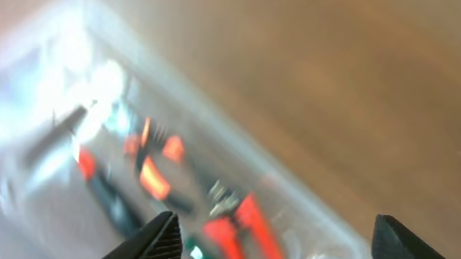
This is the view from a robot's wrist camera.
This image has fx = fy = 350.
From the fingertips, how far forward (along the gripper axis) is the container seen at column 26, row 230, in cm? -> About 16 cm
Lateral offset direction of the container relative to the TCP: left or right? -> Left
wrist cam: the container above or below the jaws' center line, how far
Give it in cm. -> 16 cm down
